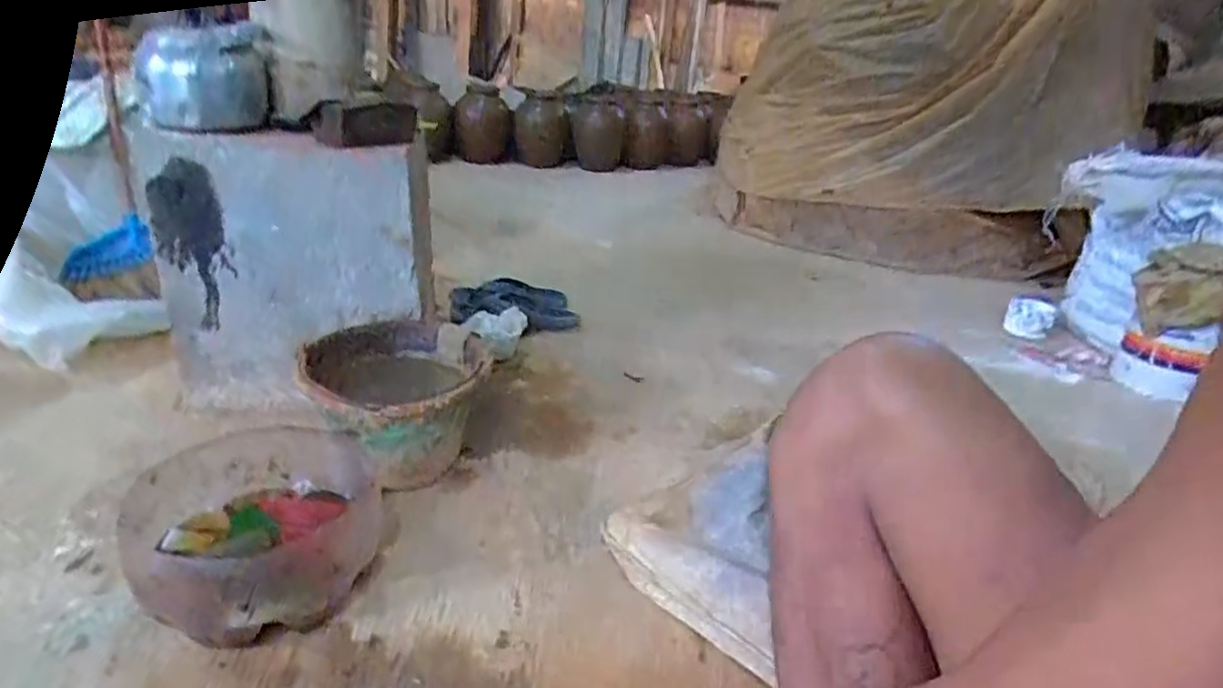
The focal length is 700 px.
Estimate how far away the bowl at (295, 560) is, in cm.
76.5
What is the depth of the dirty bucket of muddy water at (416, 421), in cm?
97.9
